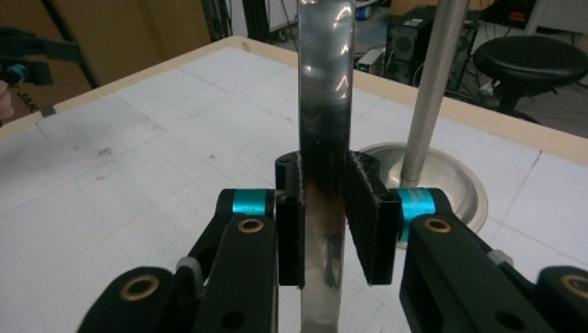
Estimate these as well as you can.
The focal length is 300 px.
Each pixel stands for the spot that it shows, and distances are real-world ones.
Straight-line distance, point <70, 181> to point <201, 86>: 25.5 cm.
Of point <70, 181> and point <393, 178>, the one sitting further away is point <70, 181>.
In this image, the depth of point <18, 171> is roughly 39.2 cm.
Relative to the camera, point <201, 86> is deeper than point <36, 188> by 16.7 cm.
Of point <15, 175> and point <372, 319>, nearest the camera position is point <372, 319>.
